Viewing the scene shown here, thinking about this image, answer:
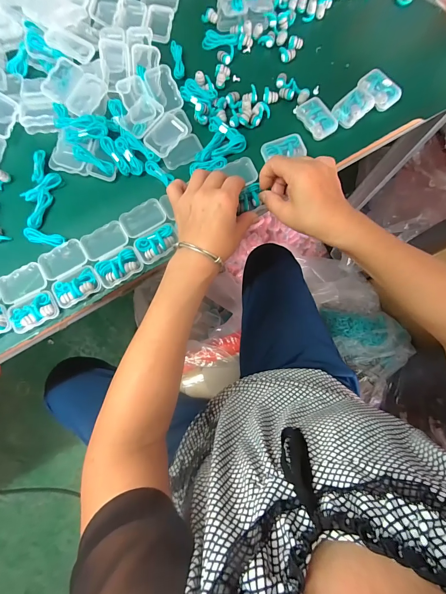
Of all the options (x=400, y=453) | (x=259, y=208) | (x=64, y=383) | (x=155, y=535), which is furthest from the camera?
(x=64, y=383)

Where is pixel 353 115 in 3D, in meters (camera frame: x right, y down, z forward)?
(0.177, -0.246, 0.388)

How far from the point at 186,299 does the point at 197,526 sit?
198 millimetres

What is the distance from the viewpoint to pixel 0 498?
100.1 cm

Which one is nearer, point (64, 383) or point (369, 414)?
point (369, 414)

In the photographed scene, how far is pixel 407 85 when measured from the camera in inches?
16.49

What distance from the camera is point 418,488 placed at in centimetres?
20.5

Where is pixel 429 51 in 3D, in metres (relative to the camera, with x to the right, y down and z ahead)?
(0.313, -0.373, 0.434)

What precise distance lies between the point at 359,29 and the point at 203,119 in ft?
0.971

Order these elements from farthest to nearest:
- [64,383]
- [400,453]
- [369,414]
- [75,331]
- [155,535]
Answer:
1. [75,331]
2. [64,383]
3. [369,414]
4. [400,453]
5. [155,535]

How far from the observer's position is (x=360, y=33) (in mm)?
437

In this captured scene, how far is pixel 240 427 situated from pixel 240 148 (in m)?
0.362

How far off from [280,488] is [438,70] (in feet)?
1.973

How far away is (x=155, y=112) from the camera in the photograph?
0.389 meters

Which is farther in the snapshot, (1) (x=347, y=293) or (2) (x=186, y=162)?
(1) (x=347, y=293)

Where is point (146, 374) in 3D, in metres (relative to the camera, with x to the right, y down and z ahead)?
(-0.073, 0.074, 0.271)

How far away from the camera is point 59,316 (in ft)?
1.146

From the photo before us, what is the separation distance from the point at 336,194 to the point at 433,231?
562 millimetres

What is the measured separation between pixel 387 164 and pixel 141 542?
797mm

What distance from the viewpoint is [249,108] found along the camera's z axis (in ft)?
1.274

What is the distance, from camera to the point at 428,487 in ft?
0.669

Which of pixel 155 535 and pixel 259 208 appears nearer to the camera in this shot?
pixel 155 535

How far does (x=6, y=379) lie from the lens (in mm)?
1053
